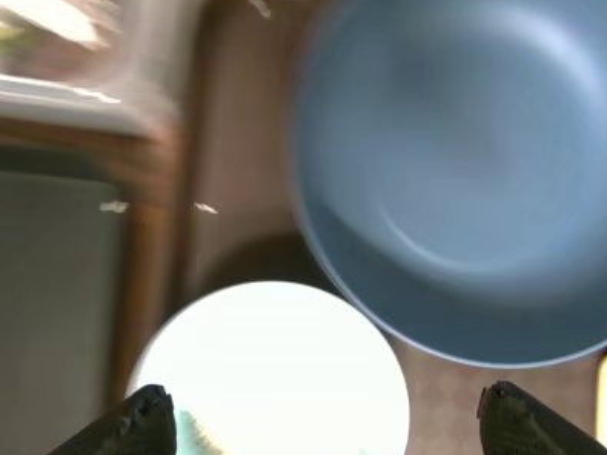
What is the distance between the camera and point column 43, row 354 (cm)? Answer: 26.4 centimetres
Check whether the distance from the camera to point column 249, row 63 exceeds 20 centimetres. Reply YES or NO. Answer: YES
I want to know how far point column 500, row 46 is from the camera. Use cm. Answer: 27.1 centimetres
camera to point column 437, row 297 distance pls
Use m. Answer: 0.259 metres
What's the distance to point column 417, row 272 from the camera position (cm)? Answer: 26.8 centimetres
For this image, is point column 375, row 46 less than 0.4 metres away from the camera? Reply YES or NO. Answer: YES
